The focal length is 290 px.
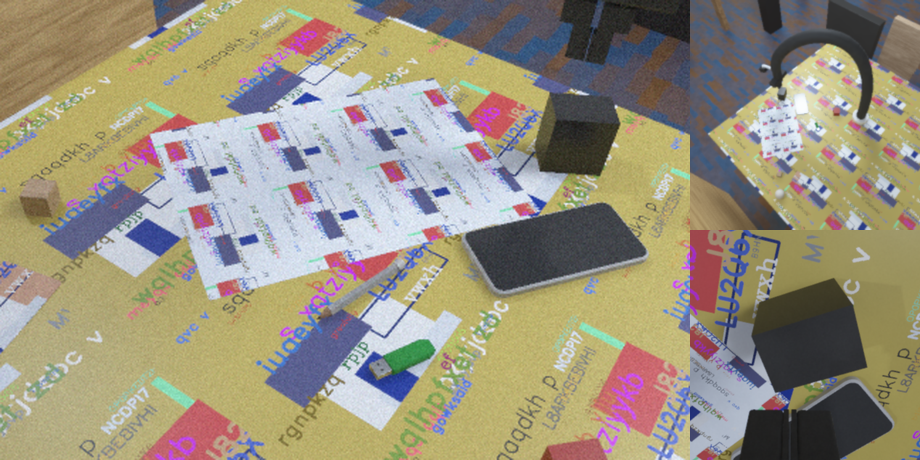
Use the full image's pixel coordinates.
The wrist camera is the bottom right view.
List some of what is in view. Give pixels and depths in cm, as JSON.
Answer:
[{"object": "block", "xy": [807, 336], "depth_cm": 15.6}]

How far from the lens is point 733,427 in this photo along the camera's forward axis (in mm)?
257

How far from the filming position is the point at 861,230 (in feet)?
0.629

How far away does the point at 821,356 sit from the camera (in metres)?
0.162

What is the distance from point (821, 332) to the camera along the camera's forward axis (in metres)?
0.155

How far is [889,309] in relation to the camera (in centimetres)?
21.8

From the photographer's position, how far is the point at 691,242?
0.186 m

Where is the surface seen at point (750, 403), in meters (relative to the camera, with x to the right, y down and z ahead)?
(-0.048, 0.051, 0.246)

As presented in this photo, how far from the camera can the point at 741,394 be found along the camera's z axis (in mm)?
242

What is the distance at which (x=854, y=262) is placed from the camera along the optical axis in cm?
20.1

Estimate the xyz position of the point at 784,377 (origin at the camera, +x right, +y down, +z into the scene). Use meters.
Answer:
(-0.012, 0.019, 0.166)
